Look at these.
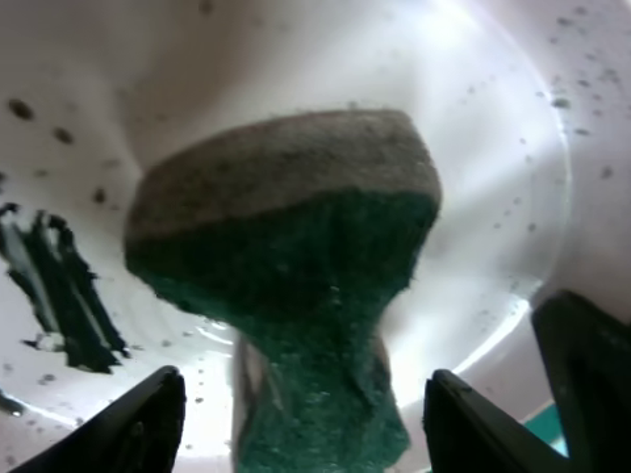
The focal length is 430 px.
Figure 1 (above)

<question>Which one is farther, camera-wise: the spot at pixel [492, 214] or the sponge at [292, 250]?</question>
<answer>spot at pixel [492, 214]</answer>
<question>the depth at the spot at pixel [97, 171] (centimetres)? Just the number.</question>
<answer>8.4</answer>
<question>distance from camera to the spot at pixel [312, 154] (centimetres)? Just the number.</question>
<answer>7.5</answer>
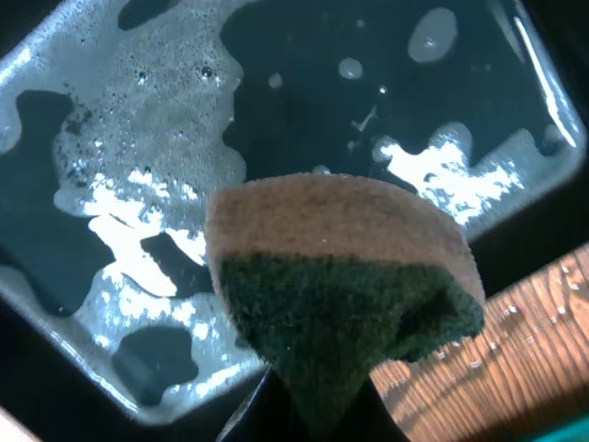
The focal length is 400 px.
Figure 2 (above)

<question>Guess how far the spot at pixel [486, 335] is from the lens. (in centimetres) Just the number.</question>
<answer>19.6</answer>
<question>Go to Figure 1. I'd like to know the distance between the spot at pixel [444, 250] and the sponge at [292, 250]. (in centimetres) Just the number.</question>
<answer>5.6</answer>
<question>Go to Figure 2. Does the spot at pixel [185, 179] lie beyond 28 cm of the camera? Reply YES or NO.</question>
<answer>NO</answer>
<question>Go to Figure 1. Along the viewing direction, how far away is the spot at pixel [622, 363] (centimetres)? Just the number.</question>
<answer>10.3</answer>
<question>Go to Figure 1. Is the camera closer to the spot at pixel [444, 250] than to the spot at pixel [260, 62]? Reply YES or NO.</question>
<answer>NO</answer>
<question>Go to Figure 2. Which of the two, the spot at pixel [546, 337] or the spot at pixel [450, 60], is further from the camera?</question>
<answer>spot at pixel [546, 337]</answer>
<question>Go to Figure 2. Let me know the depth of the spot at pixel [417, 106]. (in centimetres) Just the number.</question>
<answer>15.9</answer>
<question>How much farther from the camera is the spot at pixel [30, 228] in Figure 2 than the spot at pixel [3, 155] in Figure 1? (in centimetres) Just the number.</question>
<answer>10.6</answer>
